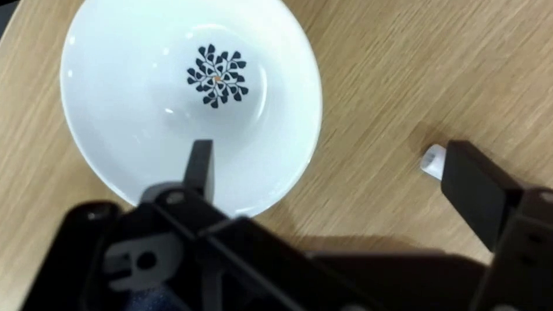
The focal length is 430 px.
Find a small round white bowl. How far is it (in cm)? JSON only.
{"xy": [188, 64], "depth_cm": 27.6}
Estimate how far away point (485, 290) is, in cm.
7.4
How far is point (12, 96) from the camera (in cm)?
32.3
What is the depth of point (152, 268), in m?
0.12
